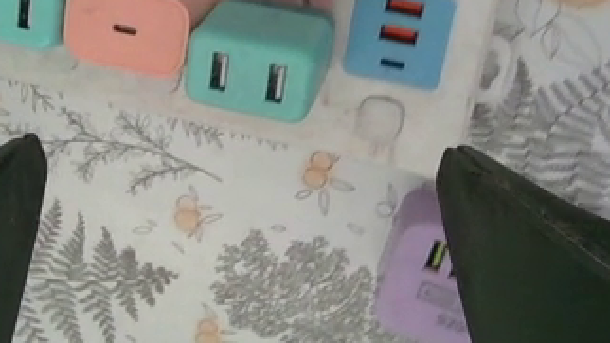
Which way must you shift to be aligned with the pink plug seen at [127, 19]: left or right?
left
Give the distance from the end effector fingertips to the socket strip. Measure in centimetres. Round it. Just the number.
13
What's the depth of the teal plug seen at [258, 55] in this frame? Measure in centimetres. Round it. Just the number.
22
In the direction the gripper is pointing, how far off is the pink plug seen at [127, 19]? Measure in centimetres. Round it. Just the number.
8
